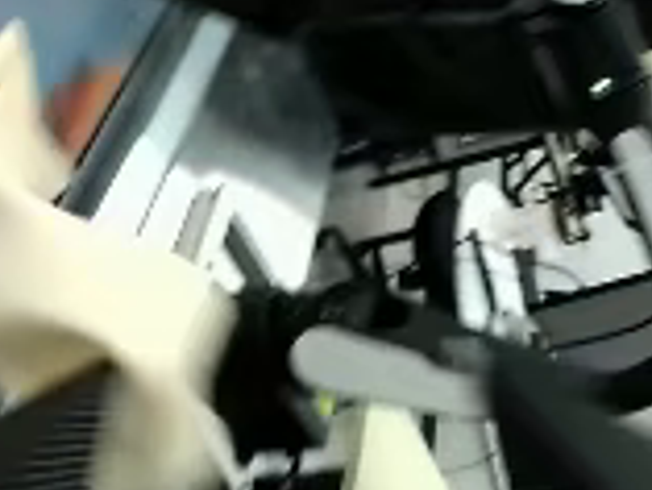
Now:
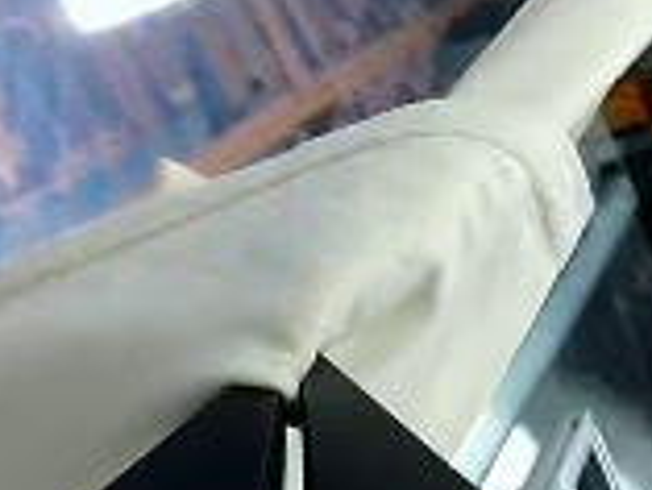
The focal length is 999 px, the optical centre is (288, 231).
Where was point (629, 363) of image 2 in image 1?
[272, 125]
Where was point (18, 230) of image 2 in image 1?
out of view
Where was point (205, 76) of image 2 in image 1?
out of view
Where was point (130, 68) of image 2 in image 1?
out of view
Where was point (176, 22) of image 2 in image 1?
out of view
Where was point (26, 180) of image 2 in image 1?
out of view
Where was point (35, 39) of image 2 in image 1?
out of view
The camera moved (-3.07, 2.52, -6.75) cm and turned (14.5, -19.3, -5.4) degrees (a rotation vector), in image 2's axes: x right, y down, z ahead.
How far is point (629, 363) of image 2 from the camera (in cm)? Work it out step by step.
Match in image 1: (272, 125)
Lens distortion: small
Corrected for the turn = (272, 125) rotated by (-14.5, 19.3, 5.4) degrees = (621, 398)
Shift in y = 398 - 363 = 35 px
Pixels from centre = 398 - 231 = 167 px
Depth = (focal length * move down - pixels from centre * move ahead) / shift = (999 * 2.52 - 167 * (-6.75)) / 35 = (2517.48 - (-1127.25)) / 35 = 3644.73 / 35 = 104.1 cm
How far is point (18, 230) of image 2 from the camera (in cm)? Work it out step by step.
Match in image 1: out of view, so can't triangulate
Estimated depth ≈ 49.8 cm
